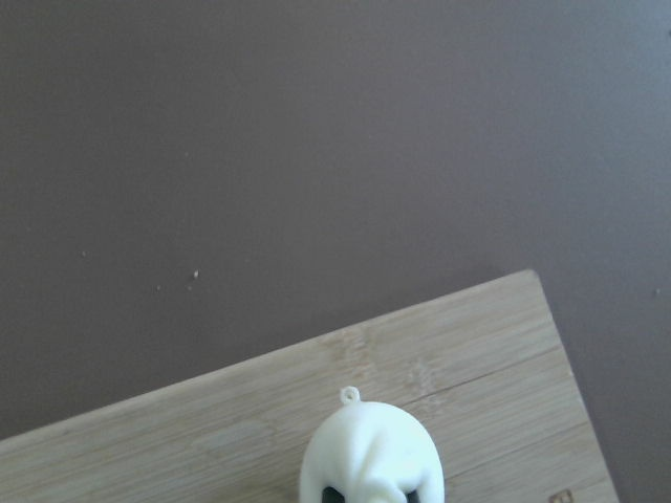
> Need depth of point (620, 26) from the camera.
About 26.3 cm.
> which is deeper point (216, 452) or point (216, 179)
Point (216, 179).
> Is point (197, 165) less than 15 cm out from the lens?
No.
> checking depth order, point (279, 412) or point (651, 222) nearer the camera?
Point (279, 412).
> What's the range from the camera to point (172, 205)?
About 20.8 cm.
